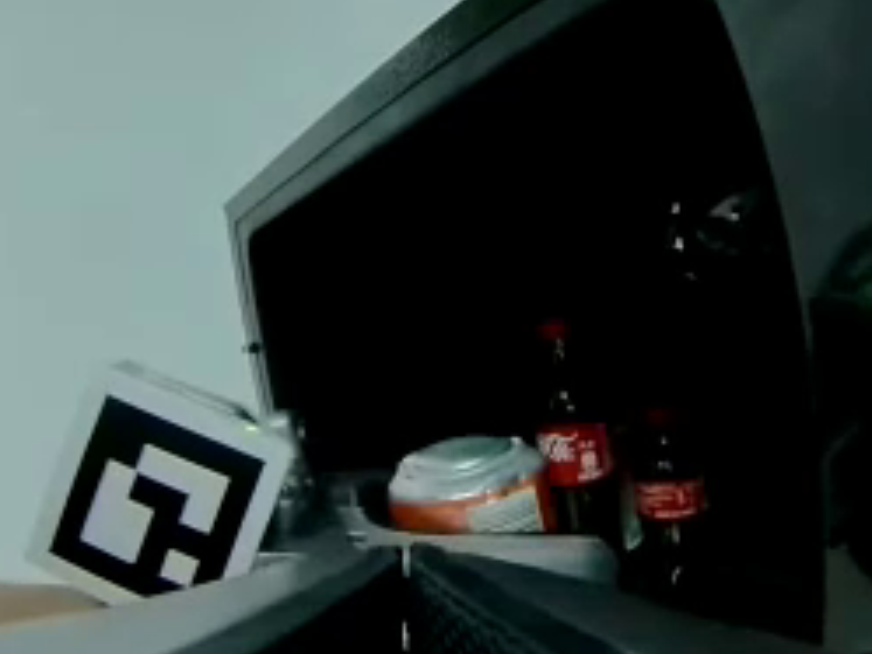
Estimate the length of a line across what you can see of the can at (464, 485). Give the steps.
True span: about 5.8 cm
Opposite edges: (386, 488), (537, 483)
Apparent span = sqrt((537 - 386)^2 + (488 - 483)^2) = 151 px
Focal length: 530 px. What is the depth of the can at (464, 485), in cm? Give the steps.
Depth = focal length * true span / apparent span = 530 * 5.8 / 151 = 20.4 cm
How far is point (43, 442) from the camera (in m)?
0.73
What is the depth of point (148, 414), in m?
0.14
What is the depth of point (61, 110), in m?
0.82
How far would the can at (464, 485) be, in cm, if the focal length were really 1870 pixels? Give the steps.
Depth = focal length * true span / apparent span = 1870 * 5.8 / 151 = 71.8 cm
